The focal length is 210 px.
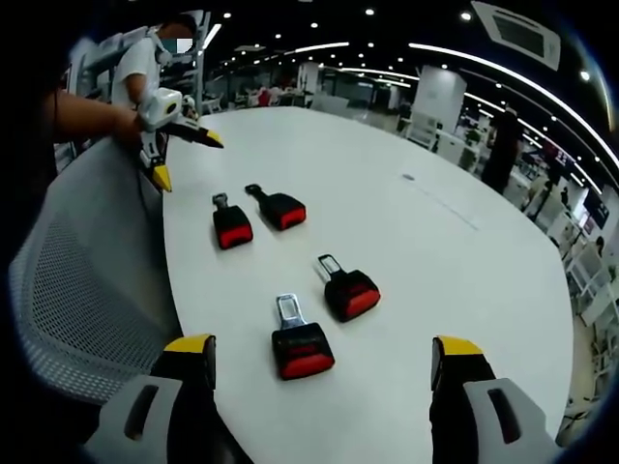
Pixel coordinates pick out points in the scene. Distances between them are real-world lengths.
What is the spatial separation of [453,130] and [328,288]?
5286 millimetres

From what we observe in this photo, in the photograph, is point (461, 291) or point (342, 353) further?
point (461, 291)

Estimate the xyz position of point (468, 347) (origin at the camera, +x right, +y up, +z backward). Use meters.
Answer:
(0.081, -0.057, -0.075)

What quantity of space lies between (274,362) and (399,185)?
1.658 feet

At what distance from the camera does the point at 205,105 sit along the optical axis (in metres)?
3.226

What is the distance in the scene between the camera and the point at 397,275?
0.273 metres

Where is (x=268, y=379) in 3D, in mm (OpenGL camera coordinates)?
(-44, -131, -158)

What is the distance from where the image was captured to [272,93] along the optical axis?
13.352ft

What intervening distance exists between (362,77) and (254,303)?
6.469 meters

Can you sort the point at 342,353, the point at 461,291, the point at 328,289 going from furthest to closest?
the point at 461,291, the point at 328,289, the point at 342,353

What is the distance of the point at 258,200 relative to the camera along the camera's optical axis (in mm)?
338

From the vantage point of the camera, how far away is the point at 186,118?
0.296 meters

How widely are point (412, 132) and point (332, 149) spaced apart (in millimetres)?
2703

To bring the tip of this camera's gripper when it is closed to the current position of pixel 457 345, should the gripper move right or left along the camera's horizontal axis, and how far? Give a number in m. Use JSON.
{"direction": "right", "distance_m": 0.072}

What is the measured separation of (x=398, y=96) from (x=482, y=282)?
5.951 m

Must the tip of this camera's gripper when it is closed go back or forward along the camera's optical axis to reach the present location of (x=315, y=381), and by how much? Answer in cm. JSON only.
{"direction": "forward", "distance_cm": 3.7}

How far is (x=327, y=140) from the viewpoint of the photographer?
73.9 cm

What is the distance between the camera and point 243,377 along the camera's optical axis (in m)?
0.155

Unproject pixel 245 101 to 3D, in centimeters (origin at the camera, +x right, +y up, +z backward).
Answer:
(-179.7, 354.9, -416.1)

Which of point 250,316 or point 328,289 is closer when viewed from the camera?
point 250,316

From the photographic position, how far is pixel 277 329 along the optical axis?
199 millimetres

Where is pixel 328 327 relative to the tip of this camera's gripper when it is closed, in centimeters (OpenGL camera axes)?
(1.0, -3.3, -8.3)

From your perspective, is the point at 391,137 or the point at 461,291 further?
the point at 391,137

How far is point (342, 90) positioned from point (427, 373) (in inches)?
252.24

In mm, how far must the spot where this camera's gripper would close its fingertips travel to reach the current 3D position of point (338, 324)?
94

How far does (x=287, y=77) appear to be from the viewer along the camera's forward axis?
4.291 m

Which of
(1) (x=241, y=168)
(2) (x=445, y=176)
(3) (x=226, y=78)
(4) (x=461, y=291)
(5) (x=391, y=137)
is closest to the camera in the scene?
(4) (x=461, y=291)
